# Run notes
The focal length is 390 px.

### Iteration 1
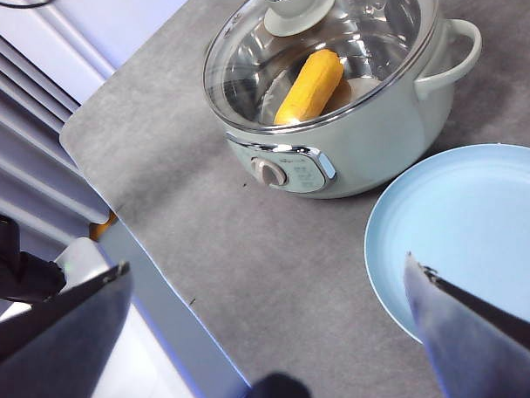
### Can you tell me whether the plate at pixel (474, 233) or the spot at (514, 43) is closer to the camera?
The plate at pixel (474, 233).


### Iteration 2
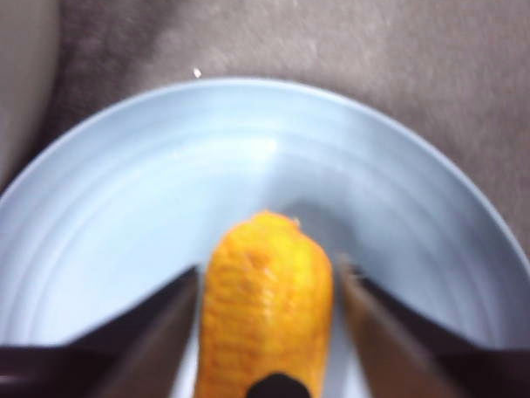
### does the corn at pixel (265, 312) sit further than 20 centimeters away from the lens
No.


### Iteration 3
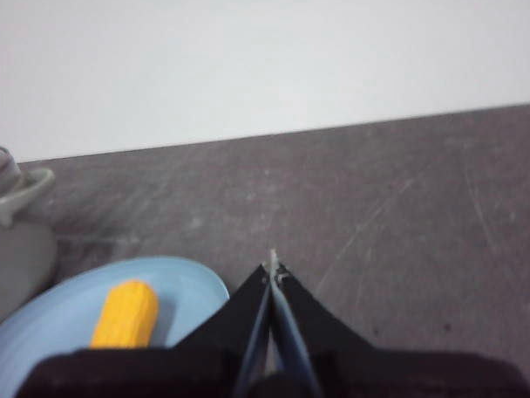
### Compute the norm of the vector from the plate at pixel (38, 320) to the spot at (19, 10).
Approximately 60.9 centimeters.

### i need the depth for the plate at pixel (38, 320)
Approximately 35.1 centimeters.

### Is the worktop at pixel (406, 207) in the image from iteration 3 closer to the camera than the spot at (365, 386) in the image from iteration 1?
No.

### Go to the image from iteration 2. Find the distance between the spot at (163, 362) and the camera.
Approximately 9.3 centimeters.


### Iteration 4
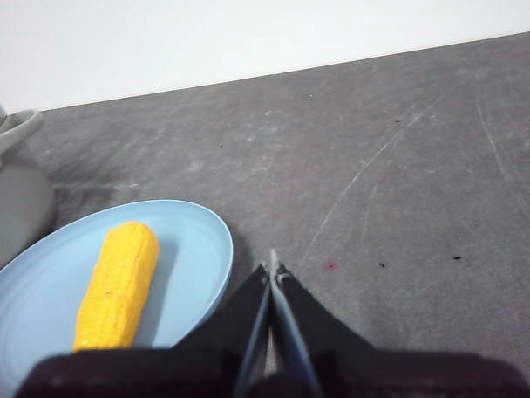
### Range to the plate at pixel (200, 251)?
Approximately 33.4 centimeters.

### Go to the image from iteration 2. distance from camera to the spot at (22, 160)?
Approximately 15.0 centimeters.

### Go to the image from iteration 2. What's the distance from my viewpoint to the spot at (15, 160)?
Approximately 14.7 centimeters.

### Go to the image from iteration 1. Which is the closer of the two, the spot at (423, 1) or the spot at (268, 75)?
The spot at (423, 1).

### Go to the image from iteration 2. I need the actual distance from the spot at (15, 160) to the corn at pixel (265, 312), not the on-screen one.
Approximately 11.1 centimeters.

